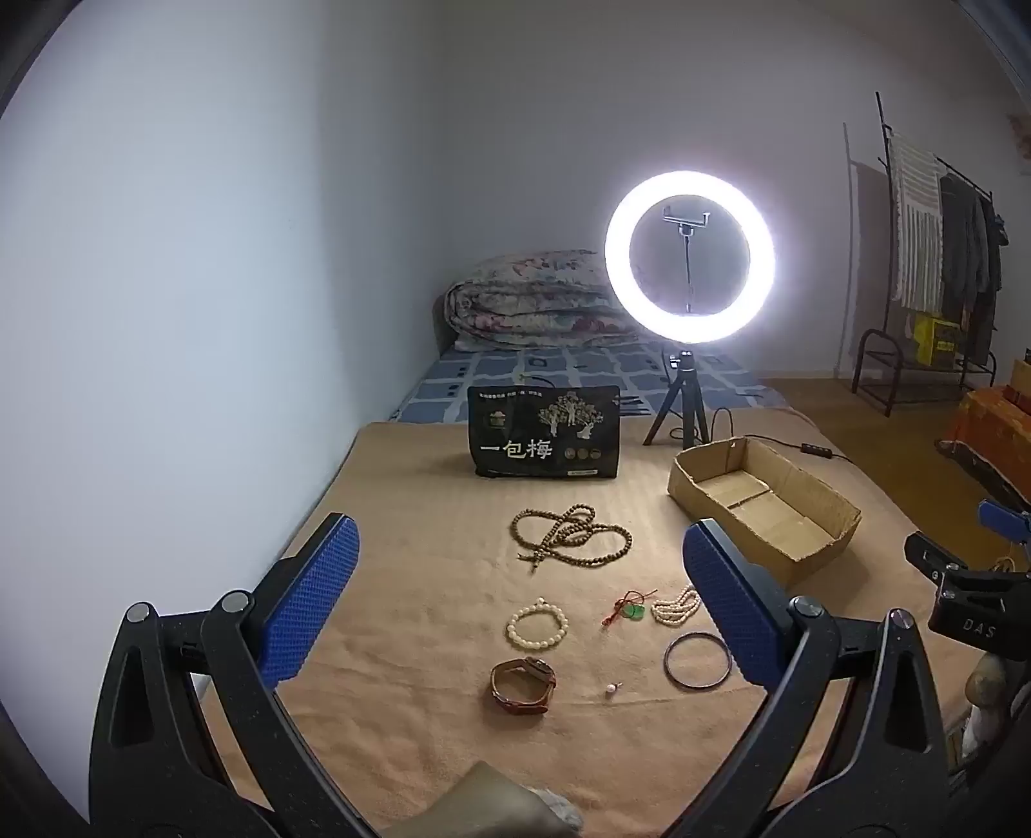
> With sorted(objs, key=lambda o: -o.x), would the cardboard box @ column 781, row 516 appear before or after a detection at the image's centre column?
Before.
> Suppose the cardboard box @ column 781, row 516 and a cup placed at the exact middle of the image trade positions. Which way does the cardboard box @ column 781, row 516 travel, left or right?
Left.
